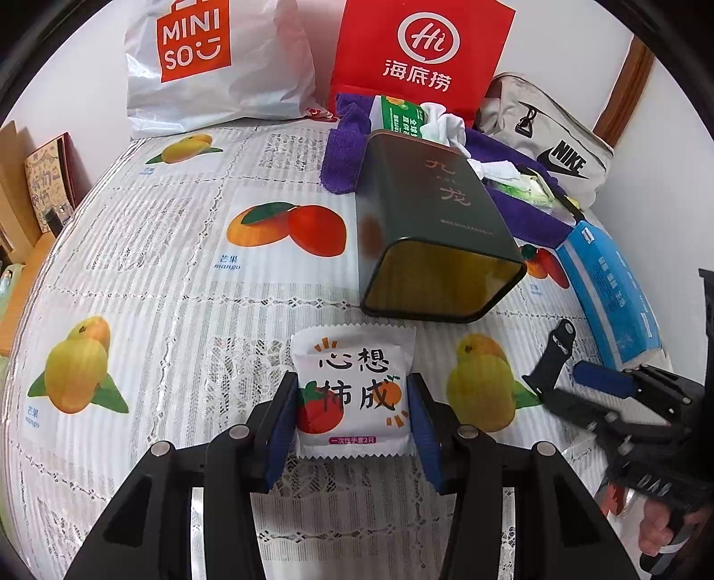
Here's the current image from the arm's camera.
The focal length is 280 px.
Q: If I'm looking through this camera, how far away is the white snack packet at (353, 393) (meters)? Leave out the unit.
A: 0.109
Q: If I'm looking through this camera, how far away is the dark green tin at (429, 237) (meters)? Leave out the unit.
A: 0.107
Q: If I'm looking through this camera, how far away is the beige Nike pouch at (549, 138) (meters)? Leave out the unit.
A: 0.310
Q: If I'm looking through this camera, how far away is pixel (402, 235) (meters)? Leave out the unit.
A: 0.107
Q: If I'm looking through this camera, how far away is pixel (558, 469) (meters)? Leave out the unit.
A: 0.051
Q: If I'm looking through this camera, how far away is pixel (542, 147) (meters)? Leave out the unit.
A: 0.321
